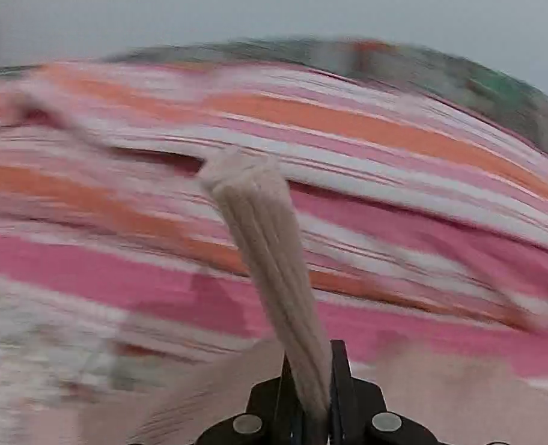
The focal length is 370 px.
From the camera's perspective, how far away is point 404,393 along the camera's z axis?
0.269 metres

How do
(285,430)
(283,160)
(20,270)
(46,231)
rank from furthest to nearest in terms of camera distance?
(46,231), (20,270), (283,160), (285,430)

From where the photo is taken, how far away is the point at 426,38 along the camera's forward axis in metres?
0.442

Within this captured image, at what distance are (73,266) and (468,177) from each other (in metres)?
0.405

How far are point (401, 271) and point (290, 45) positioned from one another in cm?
30.2

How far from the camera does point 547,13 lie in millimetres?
375

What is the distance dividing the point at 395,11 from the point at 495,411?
508 millimetres

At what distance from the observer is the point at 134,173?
1.105 feet

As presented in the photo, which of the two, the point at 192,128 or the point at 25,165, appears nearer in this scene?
the point at 192,128

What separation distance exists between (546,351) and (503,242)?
0.161 metres

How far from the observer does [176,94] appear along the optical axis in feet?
1.202

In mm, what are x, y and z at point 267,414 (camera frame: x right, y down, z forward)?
(-2, 44, 78)

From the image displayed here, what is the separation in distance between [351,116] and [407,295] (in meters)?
0.177

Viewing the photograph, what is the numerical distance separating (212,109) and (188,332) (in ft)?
0.663

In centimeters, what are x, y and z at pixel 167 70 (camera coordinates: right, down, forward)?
(-12.9, -18.2, 40.3)

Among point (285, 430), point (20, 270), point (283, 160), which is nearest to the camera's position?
point (285, 430)

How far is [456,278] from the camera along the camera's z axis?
31.4 cm

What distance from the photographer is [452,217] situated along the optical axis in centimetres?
29.5

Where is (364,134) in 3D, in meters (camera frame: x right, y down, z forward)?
(0.078, -0.079, 0.315)

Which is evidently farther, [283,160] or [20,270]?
[20,270]

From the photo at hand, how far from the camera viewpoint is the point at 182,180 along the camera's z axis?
0.334 m

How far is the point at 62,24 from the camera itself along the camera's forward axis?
0.585m

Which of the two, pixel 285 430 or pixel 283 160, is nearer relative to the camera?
pixel 285 430
